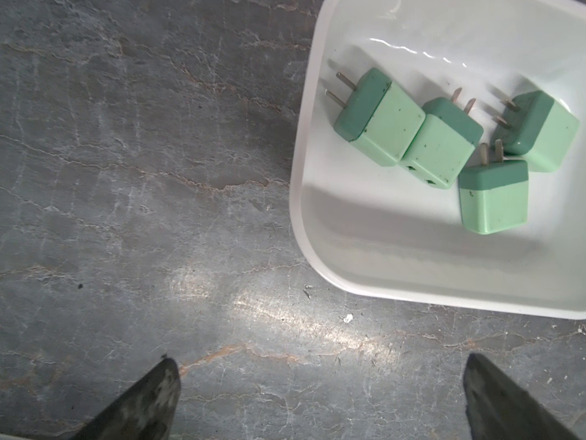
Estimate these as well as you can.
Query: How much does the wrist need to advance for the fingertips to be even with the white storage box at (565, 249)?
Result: about 13.3 cm
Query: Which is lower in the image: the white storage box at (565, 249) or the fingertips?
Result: the fingertips
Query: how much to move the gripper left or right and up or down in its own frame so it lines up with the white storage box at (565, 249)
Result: 20.3 cm to the right, then 3.2 cm down
